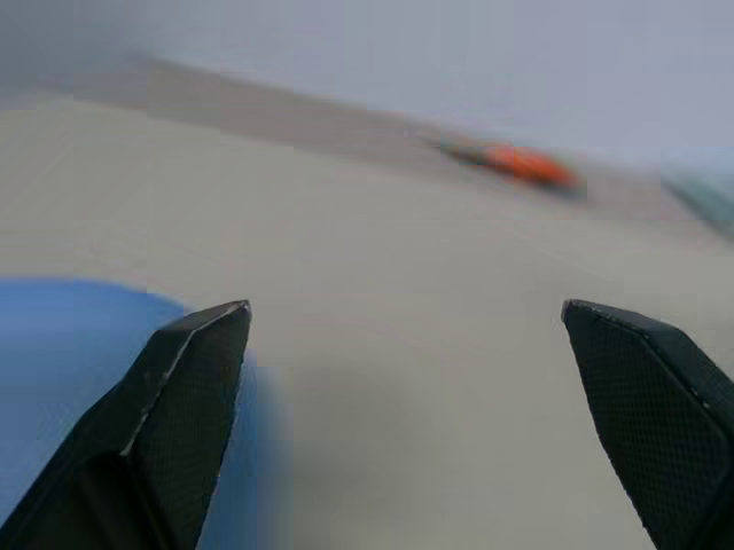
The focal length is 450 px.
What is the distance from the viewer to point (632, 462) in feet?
0.248

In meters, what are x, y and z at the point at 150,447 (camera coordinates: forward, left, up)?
(0.059, 0.028, -0.023)

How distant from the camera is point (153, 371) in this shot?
0.065 m

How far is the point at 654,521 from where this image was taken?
0.069 m

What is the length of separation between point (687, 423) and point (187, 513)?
74mm

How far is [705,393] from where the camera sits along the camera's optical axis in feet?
0.204

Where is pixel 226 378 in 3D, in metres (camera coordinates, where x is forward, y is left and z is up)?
(0.085, 0.026, -0.019)

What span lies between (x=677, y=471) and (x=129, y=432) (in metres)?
0.077

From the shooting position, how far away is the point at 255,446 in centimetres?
15.9

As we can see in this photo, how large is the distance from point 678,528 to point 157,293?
0.224 metres

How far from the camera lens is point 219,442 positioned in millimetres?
79

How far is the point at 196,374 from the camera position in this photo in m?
0.072

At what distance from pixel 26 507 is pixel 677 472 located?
0.284ft

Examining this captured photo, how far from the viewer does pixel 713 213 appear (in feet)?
1.767

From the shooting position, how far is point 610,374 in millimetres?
83

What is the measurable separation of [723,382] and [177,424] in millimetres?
79

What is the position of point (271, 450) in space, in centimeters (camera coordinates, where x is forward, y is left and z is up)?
(16.1, 3.4, -6.3)
